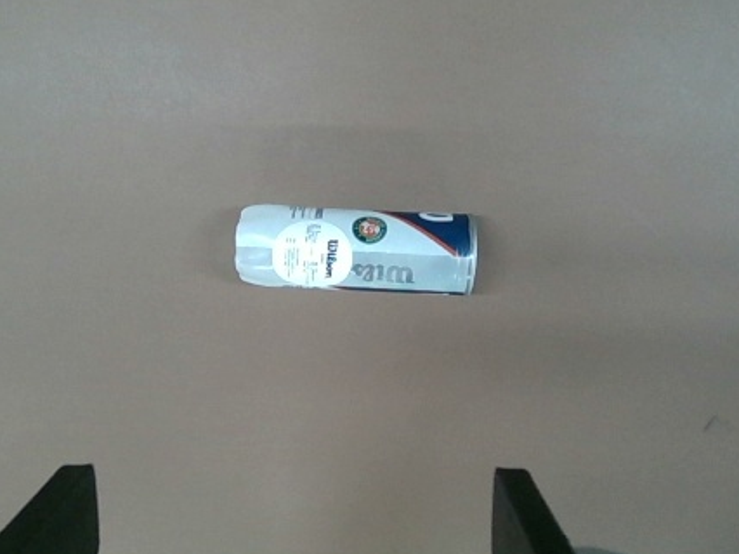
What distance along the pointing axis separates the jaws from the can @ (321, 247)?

~41.6 centimeters

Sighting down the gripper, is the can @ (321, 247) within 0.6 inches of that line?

No

